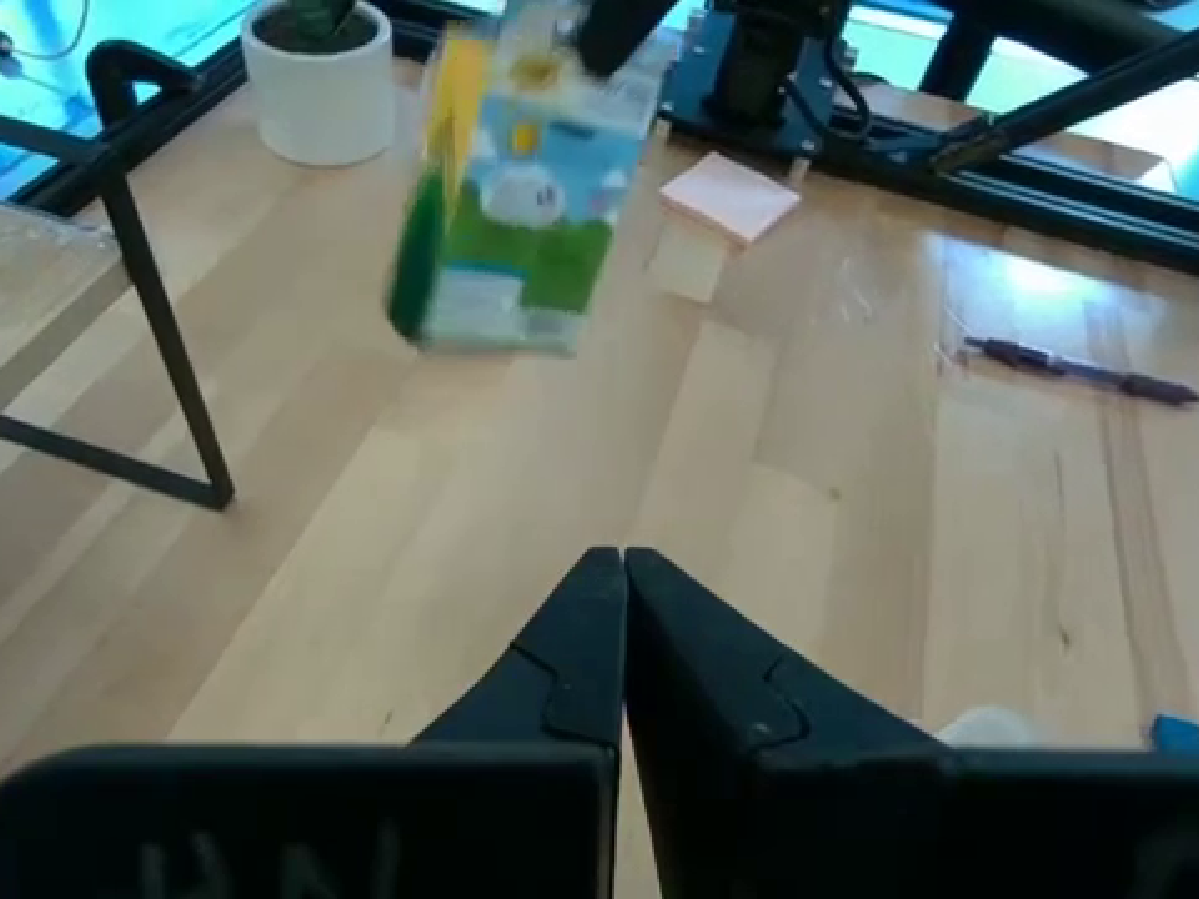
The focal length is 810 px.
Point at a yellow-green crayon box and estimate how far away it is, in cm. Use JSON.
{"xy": [533, 126], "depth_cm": 25.7}
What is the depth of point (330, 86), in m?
0.51
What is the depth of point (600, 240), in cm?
30.0
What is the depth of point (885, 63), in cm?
77.9
